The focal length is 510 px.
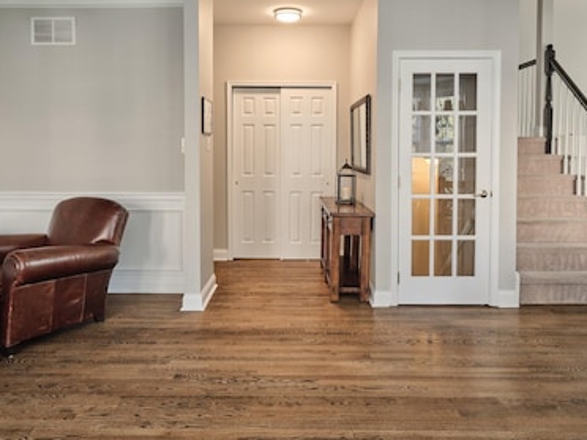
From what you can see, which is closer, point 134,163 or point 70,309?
point 70,309

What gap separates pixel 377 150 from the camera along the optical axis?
416cm

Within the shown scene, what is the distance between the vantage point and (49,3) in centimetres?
441

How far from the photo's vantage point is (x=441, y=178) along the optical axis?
13.8 feet

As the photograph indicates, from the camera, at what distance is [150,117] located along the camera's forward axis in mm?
4556

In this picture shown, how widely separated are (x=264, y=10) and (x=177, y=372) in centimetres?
367

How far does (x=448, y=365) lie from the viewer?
10.1 feet

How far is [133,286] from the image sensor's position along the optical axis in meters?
4.69

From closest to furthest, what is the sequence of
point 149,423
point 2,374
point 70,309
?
point 149,423 < point 2,374 < point 70,309

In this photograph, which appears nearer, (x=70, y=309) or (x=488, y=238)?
(x=70, y=309)

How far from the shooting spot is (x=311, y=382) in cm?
284

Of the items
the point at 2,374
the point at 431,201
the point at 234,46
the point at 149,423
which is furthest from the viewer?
the point at 234,46

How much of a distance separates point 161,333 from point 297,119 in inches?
125

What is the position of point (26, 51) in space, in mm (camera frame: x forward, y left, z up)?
(4473, 2391, 1512)

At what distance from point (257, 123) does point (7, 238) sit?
118 inches

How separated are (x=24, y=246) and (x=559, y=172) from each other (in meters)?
5.06

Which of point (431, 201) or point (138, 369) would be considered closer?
point (138, 369)

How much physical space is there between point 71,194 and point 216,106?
200 centimetres

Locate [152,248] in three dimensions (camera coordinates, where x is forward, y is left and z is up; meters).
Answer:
(4.68, 1.29, -0.25)

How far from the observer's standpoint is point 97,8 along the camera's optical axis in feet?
14.6

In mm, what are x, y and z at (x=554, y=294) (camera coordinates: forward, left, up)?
(4350, -2187, -614)

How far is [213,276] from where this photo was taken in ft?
15.8

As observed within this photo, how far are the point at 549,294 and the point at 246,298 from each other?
256 cm
